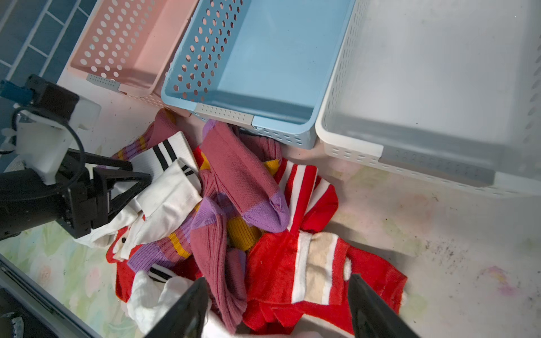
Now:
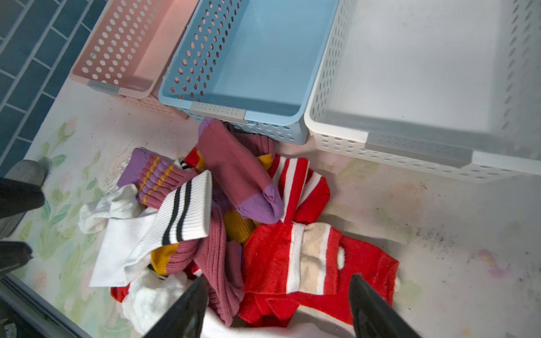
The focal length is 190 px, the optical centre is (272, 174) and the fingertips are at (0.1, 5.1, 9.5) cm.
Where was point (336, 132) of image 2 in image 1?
[349, 144]
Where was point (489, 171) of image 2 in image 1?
[508, 189]
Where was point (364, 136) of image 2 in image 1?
[378, 150]
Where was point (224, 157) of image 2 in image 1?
[230, 161]
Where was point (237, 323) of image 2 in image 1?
[241, 330]
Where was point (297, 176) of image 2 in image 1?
[305, 184]
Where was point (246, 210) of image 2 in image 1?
[252, 218]
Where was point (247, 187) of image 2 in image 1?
[253, 194]
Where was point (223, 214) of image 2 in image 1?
[227, 220]
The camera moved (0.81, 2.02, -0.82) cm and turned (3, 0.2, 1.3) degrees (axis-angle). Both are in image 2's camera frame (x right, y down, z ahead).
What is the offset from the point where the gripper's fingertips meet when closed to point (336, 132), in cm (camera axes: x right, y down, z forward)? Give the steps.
Match in image 1: (349, 144)
Lens distortion: small
Corrected for the turn = (349, 144) rotated by (-3, -0.2, -1.3) degrees = (347, 152)
Parallax in y = 152 - 132 = 20 px
Pixels from centre = 152 - 174 = -22 px
Depth = (focal length · move down - pixels from centre · move ahead) / parallax = (190 · 2.02 - (-22) · (-0.82)) / 20 = (383.8 - 18.04) / 20 = 365.76 / 20 = 18.3 cm
Right of the camera ≈ 6.2 cm
Down from the camera ≈ -3.8 cm
From the fingertips = (right, down, depth) - fingertips = (6.2, -3.8, 18.3) - (0.1, 5.1, 9.5) = (6.1, -8.9, 8.8) cm
Is that point where the fingertips would close? no
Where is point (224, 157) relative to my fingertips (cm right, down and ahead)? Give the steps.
Match in image 1: (230, 161)
Lens distortion: small
Corrected for the turn = (230, 161) rotated by (-3, -0.2, -1.3) degrees = (229, 172)
Parallax in y = 172 - 157 = 15 px
Pixels from centre = 172 - 174 = -2 px
Depth = (focal length · move down - pixels from centre · move ahead) / parallax = (190 · 2.02 - (-2) · (-0.82)) / 15 = (383.8 - 1.64) / 15 = 382.16 / 15 = 25.5 cm
Right of the camera = (x - centre x) · depth / focal length = (224 - 272) · 25.5 / 190 = -6.4 cm
Down from the camera = (y - centre y) · depth / focal length = (157 - 174) · 25.5 / 190 = -2.3 cm
From the fingertips = (right, down, depth) - fingertips = (-6.4, -2.3, 25.5) - (0.1, 5.1, 9.5) = (-6.5, -7.4, 16.0) cm
Is that point where the fingertips would close? no
